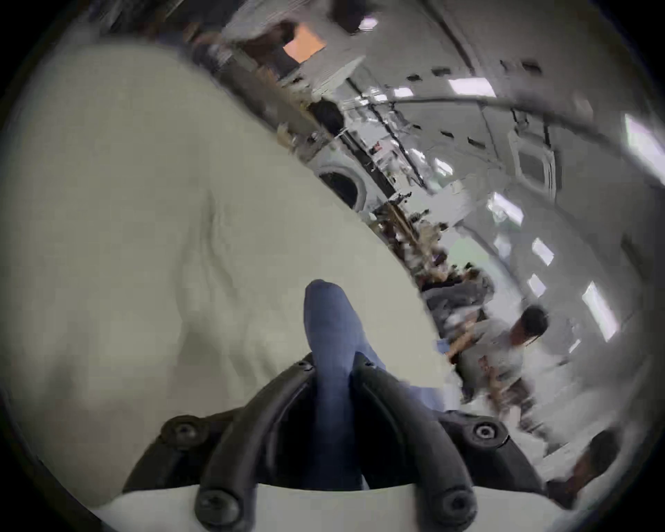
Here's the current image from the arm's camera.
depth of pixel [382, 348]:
39.8 cm
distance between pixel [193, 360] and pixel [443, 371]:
84.5 cm
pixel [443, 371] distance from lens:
64.8 cm
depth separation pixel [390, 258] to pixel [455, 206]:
476.5 cm
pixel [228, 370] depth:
15.0 cm
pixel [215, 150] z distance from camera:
31.3 cm
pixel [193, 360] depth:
13.0 cm
